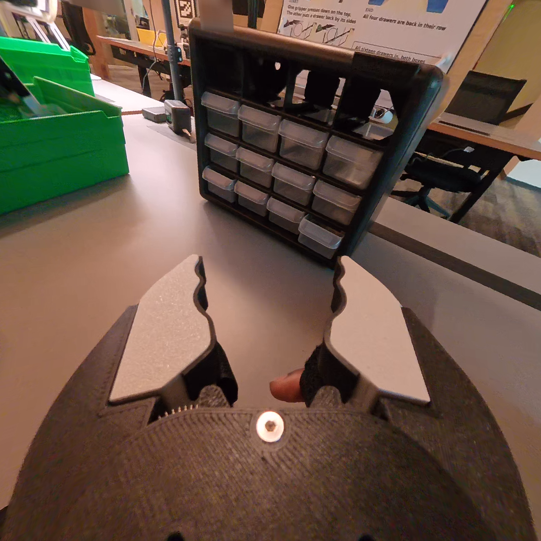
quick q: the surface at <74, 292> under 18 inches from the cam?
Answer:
Yes
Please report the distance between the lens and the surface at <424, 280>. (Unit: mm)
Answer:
335 millimeters or so.
